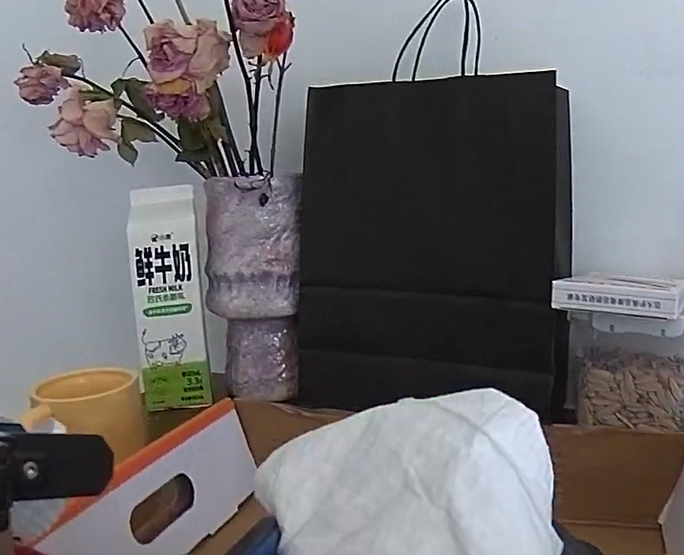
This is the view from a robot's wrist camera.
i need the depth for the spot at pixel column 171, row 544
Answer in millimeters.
Looks like 352 mm.
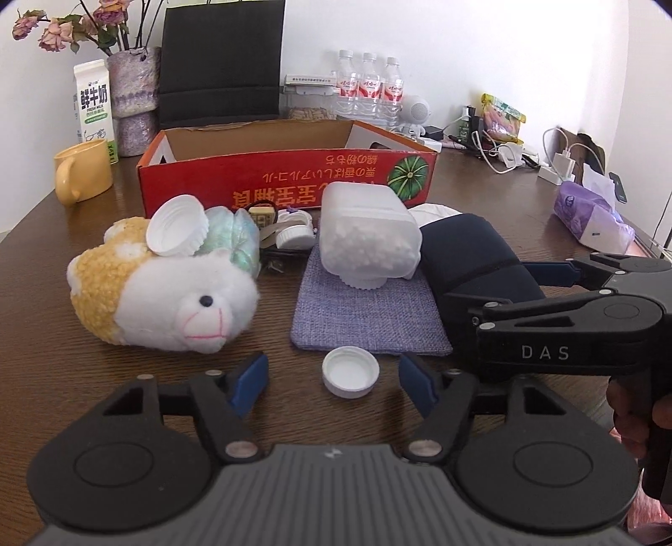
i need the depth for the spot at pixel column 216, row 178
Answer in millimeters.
Looks like 260 mm.
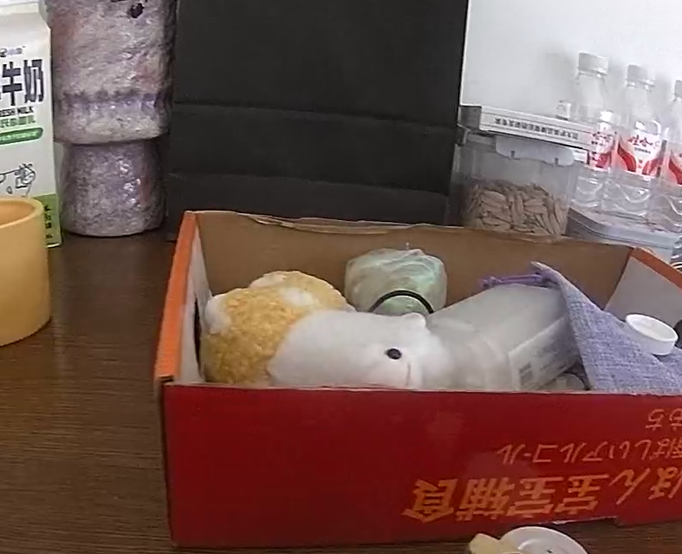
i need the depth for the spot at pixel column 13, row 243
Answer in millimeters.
Looks like 347 mm.
